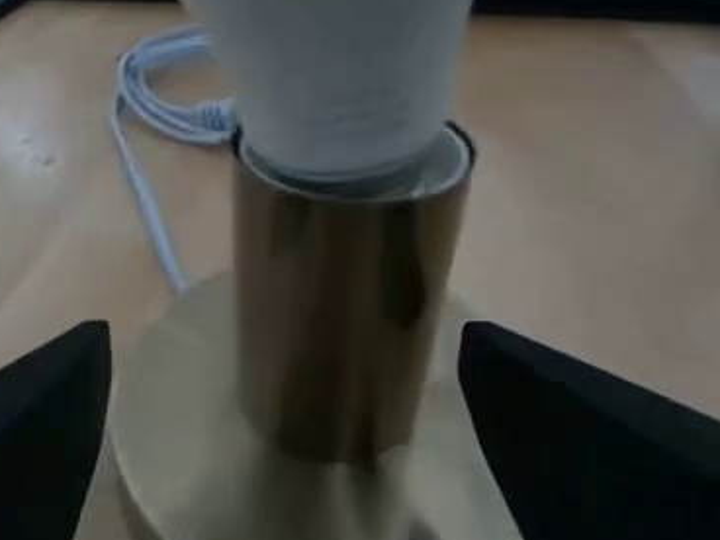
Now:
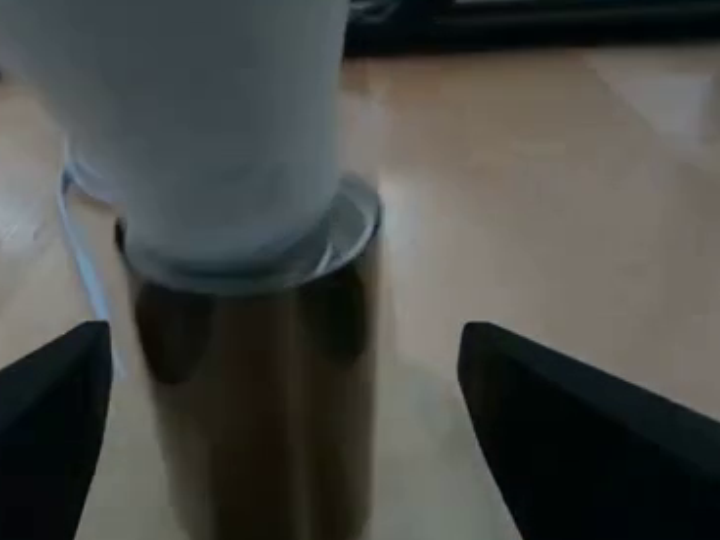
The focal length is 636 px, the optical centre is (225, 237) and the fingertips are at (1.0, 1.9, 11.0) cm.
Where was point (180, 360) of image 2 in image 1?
[279, 245]
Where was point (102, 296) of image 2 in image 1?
[161, 221]
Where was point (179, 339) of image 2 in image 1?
[282, 228]
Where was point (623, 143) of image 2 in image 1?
[664, 119]
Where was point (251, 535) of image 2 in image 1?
[303, 440]
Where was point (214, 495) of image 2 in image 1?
[282, 396]
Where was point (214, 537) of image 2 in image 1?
[271, 441]
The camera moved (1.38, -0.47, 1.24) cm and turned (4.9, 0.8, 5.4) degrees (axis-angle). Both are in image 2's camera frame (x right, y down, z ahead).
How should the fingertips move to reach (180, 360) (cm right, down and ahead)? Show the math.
In image 1: (279, 245)
Lens distortion: small
Corrected for the turn = (279, 245) rotated by (-4.9, -0.8, -5.4) degrees = (273, 295)
Disparity in x = 273 - 180 = 93 px
Pixels from centre = 273 - 225 = 48 px
Depth = (focal length * move right - pixels from centre * move ahead) / disparity = (636 * 1.38 - 48 * 1.24) / 93 = (877.68 - 59.52) / 93 = 818.16 / 93 = 8.8 cm
Right of the camera = (x - centre x) * depth / focal length = (180 - 225) * 8.8 / 636 = -0.6 cm
Down from the camera = (y - centre y) * depth / focal length = (360 - 237) * 8.8 / 636 = 1.7 cm
From the fingertips = (right, down, depth) - fingertips = (-0.6, 1.7, 8.8) - (1.0, 1.9, 11.0) = (-1.6, -0.2, -2.2) cm
Is that point where the fingertips would close? yes
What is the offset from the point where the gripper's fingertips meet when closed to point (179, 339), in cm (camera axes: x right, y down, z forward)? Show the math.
In image 1: (282, 228)
Lens distortion: small
Corrected for the turn = (282, 228) rotated by (-4.9, -0.8, -5.4) degrees = (275, 277)
Disparity in x = 275 - 179 = 96 px
Pixels from centre = 275 - 225 = 50 px
Depth = (focal length * move right - pixels from centre * move ahead) / disparity = (636 * 1.38 - 50 * 1.24) / 96 = (877.68 - 62) / 96 = 815.68 / 96 = 8.5 cm
Right of the camera = (x - centre x) * depth / focal length = (179 - 225) * 8.5 / 636 = -0.6 cm
Down from the camera = (y - centre y) * depth / focal length = (339 - 237) * 8.5 / 636 = 1.4 cm
From the fingertips = (right, down, depth) - fingertips = (-0.6, 1.4, 8.5) - (1.0, 1.9, 11.0) = (-1.6, -0.5, -2.5) cm
Is that point where the fingertips would close? maybe
